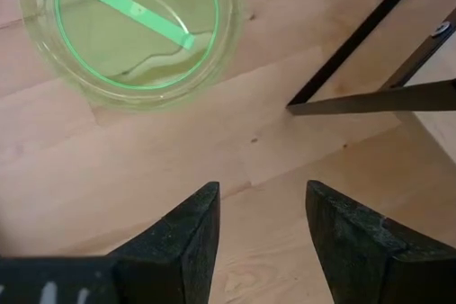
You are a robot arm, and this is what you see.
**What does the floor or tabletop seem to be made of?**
Light wood or wood-look boards

**vertical gripper-frame offset to the spot at (x=134, y=34) in centimeters? Answer in JSON. Count down as positive.**
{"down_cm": -5.9}

**Is the spot at (x=134, y=34) located on the left relative to the gripper in this image? Answer in JSON.**
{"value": true}

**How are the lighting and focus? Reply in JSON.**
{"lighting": "soft and fairly even", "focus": "slightly soft"}

**How much further along its pointing direction must the tool tip go to reach the level of the spot at (x=134, y=34) in centimeters? Answer in JSON.**
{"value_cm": 14.6}

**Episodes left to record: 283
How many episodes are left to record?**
There are 283 episodes left to record.

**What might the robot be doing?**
Possibly reaching down with an open gripper

